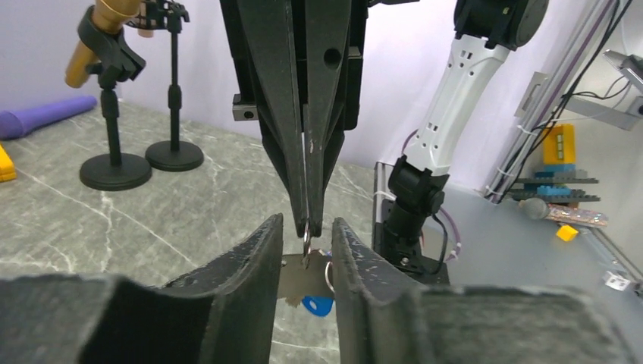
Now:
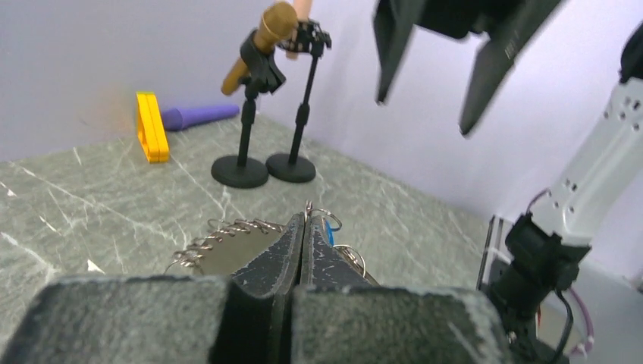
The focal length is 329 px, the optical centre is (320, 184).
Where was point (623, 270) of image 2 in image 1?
[474, 184]
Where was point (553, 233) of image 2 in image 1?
[425, 169]
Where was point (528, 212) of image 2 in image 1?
[403, 155]
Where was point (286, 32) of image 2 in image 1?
[133, 9]
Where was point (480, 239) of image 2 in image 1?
[368, 185]
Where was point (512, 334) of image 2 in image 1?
[404, 259]
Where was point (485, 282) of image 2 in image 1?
[379, 222]
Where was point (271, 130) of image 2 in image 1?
[142, 117]
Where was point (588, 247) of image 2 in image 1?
[447, 175]
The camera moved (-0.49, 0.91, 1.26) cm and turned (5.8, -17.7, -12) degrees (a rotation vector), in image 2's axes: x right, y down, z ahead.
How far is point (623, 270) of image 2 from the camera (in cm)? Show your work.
Match in image 1: (474, 184)
Lens distortion: small
Without the rotation = (474, 184) rotated by (-5.8, 17.7, 12) degrees = (618, 274)
Disparity in x = 618 - 623 = -5 px, too small to triangulate
Depth ~ 66.2 cm
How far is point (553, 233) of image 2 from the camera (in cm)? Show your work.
Match in image 1: (425, 169)
Lens distortion: small
Without the rotation = (425, 169) rotated by (-5.8, 17.7, 12) degrees = (551, 241)
Disparity in y = 241 - 233 = 8 px, too small to triangulate
Depth ~ 41.2 cm
